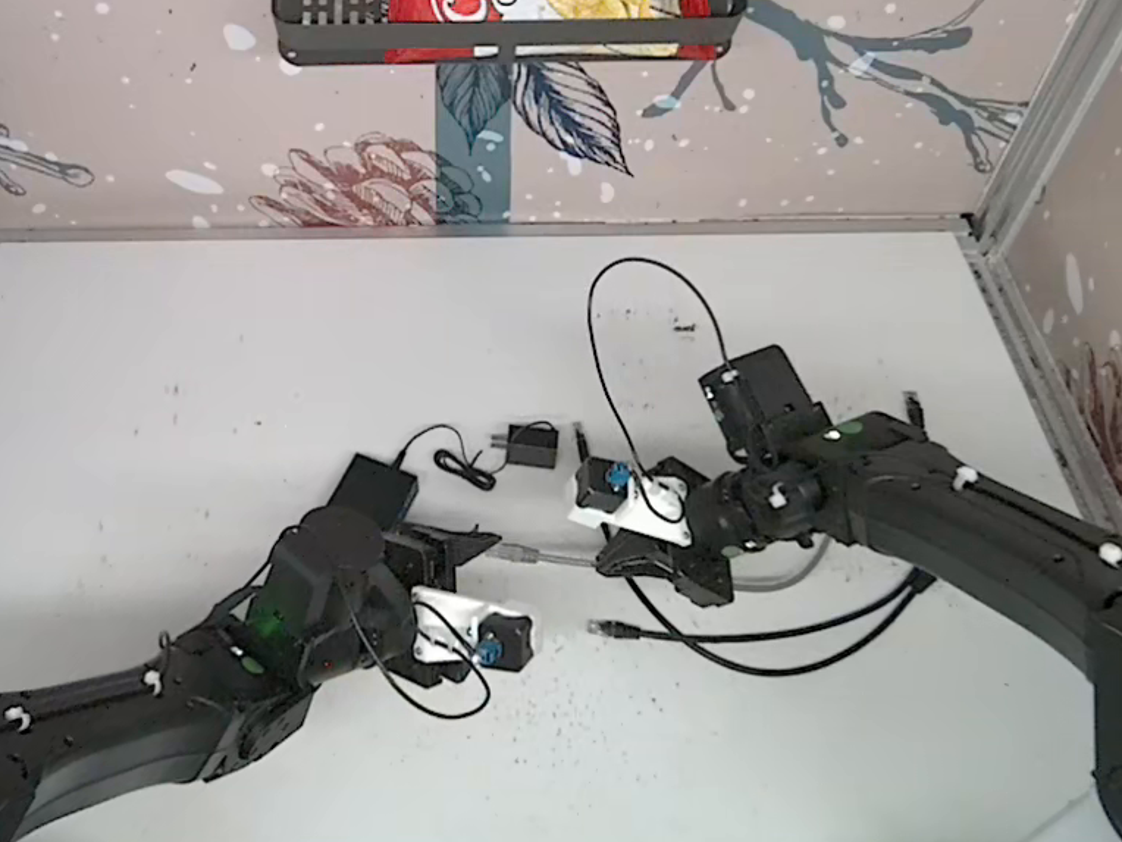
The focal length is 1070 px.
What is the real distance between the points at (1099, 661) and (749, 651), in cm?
45.2
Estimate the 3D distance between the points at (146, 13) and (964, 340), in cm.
94.0
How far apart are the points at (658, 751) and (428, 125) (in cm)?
68.5
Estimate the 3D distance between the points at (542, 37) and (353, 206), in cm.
41.3
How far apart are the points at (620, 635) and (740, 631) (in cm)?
10.3
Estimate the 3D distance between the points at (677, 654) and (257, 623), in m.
0.41
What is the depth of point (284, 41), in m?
0.95
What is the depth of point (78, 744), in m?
0.51
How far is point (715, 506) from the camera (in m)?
0.77
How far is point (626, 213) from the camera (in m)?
1.28
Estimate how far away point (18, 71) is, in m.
1.14
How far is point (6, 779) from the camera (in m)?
0.45
